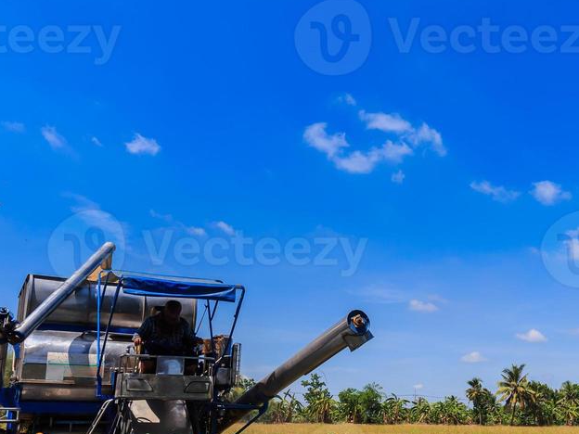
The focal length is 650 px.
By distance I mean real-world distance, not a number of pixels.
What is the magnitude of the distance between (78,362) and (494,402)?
241ft

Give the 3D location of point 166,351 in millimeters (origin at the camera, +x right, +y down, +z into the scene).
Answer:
(-1511, 1767, 8590)

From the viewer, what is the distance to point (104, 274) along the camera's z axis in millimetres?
9239

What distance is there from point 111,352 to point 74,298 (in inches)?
44.9

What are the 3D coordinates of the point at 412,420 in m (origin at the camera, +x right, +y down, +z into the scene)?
(13.64, 22.58, 68.90)

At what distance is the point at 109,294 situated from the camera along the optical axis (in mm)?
9615

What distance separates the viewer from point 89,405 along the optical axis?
8.84 metres

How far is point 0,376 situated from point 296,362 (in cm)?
375

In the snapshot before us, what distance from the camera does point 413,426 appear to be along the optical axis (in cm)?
5247

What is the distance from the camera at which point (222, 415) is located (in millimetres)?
9232

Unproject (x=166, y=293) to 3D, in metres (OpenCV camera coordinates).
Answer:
(-1.60, 1.09, 9.21)

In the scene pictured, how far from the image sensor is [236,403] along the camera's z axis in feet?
29.8

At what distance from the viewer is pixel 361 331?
708 centimetres

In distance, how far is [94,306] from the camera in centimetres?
981

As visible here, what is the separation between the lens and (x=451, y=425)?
6233 cm

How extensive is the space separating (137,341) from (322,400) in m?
59.7
